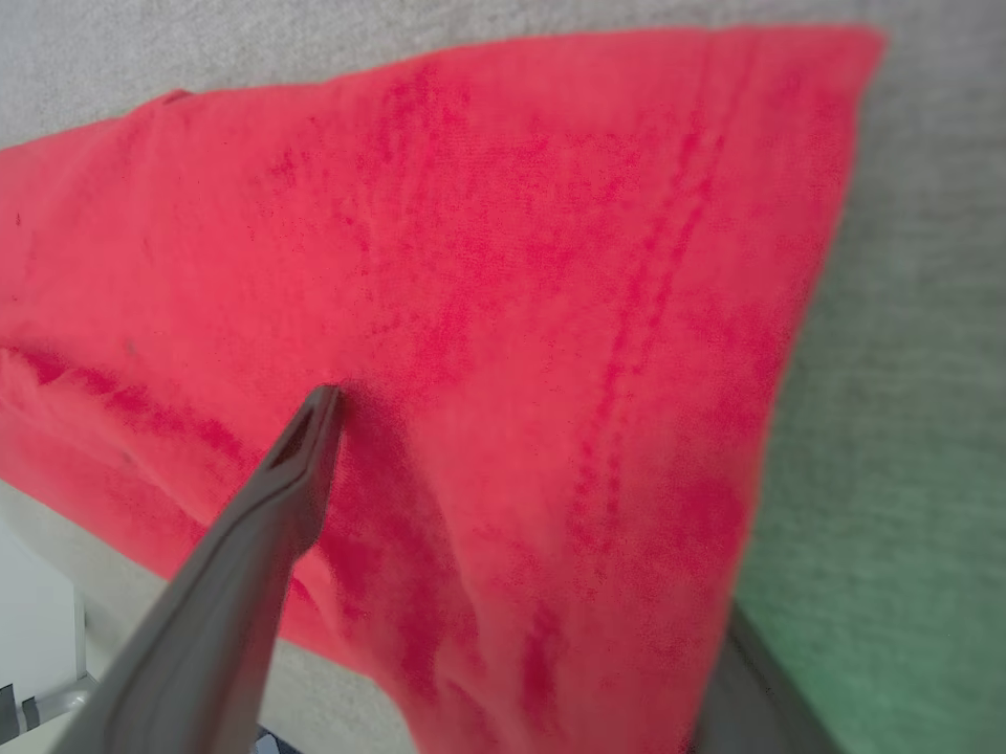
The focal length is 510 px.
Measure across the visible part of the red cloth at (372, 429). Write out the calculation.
Physical span ≈ 12.6 cm
Endpoints: (367, 73), (376, 681)
Span in the image = √((376 − 367)² + (681 − 73)²) = 608 px
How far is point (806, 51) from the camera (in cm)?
6.1
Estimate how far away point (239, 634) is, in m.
0.063
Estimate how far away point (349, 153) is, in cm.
9.8
